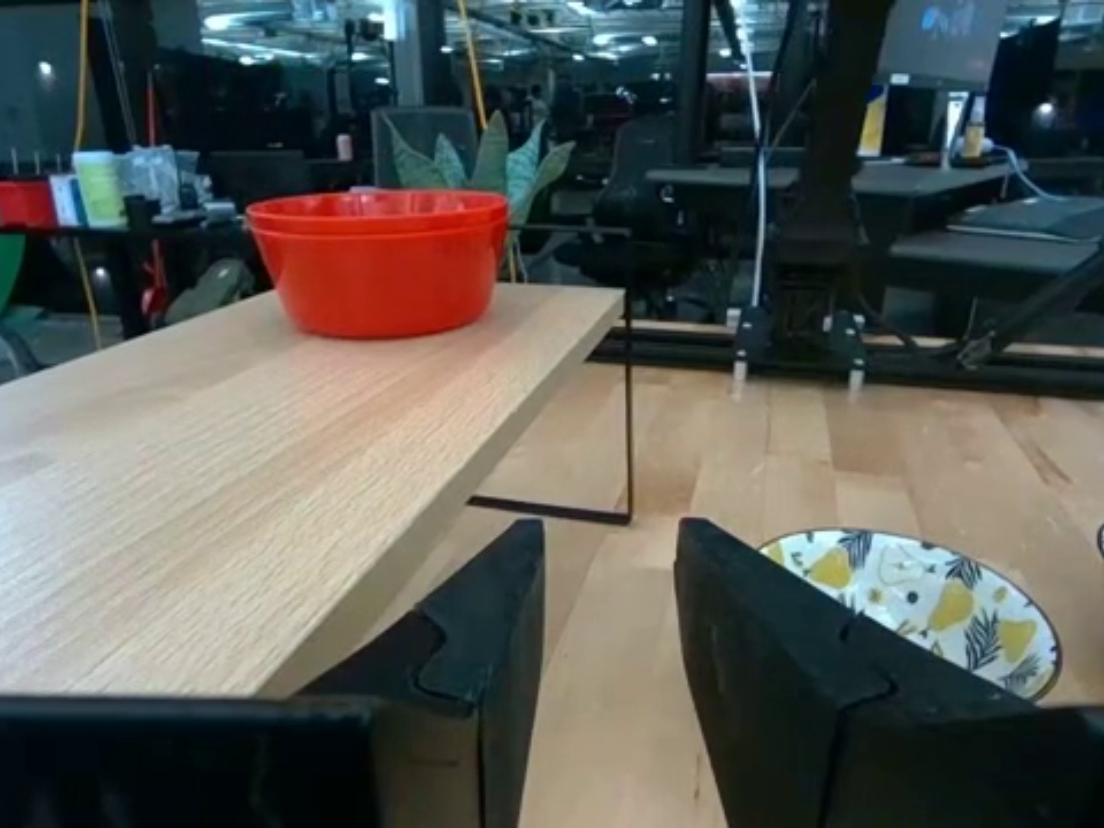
The estimated depth of the red mini bowl @ column 373, row 286 from the camera is 32.2 centimeters.
The true length of the red mini bowl @ column 373, row 286, not its pixel size, is 10.2 centimeters.
The real width of the red mini bowl @ column 373, row 286 is roughly 4.5 centimeters.
The patterned bowl @ column 925, row 589 appears at a camera distance of 34.4 centimeters.
